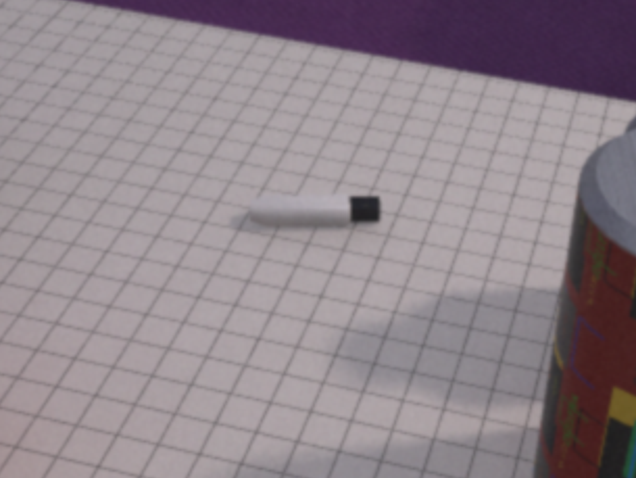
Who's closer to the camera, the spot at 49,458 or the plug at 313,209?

The spot at 49,458.

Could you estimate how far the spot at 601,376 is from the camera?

~14.1 inches.

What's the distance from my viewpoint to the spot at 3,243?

~20.3 inches.

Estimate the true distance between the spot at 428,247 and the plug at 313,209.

~1.8 inches.

